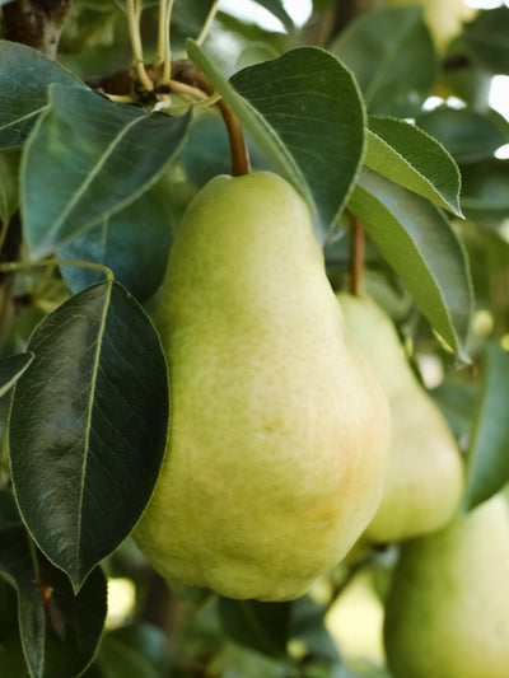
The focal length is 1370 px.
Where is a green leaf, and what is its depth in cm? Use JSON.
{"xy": [88, 426], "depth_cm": 32.5}
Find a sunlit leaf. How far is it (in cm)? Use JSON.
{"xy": [414, 160], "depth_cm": 33.0}
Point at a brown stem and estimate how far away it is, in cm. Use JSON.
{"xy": [225, 111], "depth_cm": 35.3}
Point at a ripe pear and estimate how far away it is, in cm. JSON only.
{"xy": [261, 401], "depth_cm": 31.6}
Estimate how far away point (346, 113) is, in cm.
30.0
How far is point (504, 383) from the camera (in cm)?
49.6
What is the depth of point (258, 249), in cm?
34.3
